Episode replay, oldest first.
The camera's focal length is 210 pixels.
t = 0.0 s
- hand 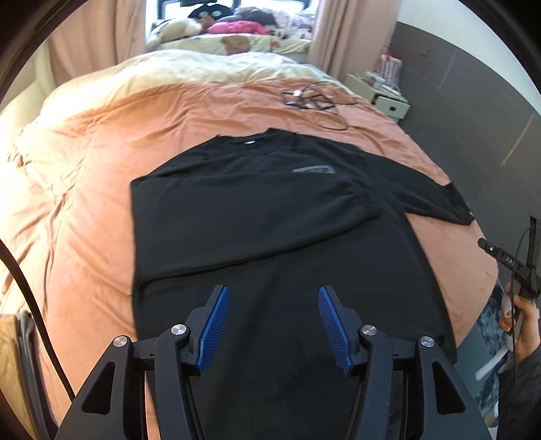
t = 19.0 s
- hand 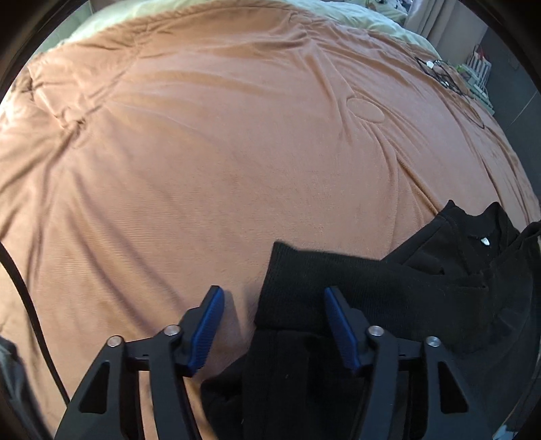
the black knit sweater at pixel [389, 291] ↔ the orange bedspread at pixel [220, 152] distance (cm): 17
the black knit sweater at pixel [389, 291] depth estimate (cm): 11
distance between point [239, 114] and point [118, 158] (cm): 13
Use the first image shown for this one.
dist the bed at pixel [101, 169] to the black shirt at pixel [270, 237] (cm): 51
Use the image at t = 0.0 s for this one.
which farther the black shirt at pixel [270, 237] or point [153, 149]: point [153, 149]
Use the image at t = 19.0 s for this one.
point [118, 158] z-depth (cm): 16
